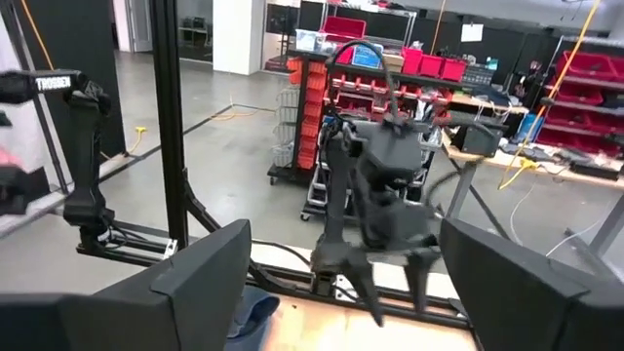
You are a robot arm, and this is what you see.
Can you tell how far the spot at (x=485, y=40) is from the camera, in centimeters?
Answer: roughly 509.6 cm
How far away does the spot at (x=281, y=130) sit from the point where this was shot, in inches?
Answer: roughly 124.6 in
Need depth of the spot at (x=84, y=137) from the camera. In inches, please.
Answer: roughly 27.5 in
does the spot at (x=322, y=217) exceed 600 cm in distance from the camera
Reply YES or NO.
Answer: NO
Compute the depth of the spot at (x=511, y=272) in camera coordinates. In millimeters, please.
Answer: roughly 71 mm
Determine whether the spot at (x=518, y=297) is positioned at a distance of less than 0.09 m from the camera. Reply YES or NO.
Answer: YES
